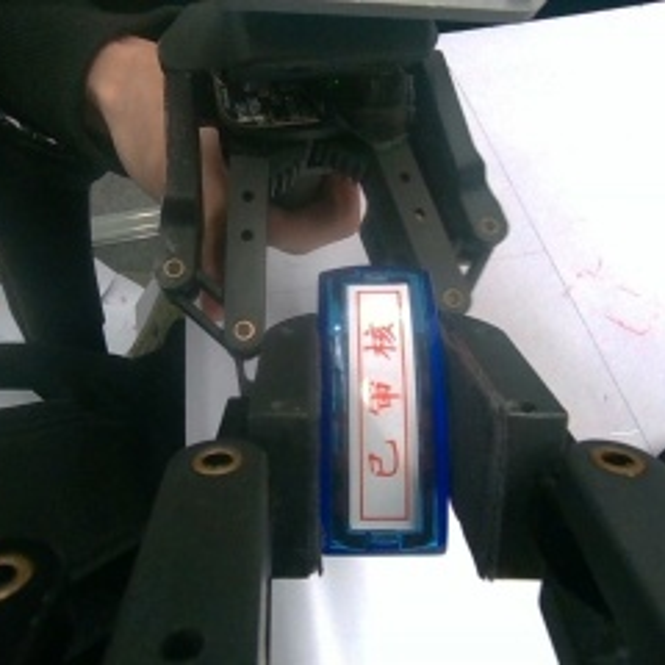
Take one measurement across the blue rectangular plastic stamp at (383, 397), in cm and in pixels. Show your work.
Real size ≈ 4.4 cm
Opposite edges: (382, 269), (386, 552)
Apparent size = √((386 - 382)² + (552 - 269)²) = 283 px
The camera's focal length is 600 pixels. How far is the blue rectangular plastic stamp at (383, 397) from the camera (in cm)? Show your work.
Depth = focal length × real size / apparent size = 600 × 4.4 / 283 = 9.3 cm
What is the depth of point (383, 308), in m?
0.096
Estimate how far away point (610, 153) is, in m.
0.376
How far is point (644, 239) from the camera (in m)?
0.330
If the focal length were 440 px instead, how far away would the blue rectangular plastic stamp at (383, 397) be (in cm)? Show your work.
Depth = focal length × real size / apparent size = 440 × 4.4 / 283 = 6.8 cm
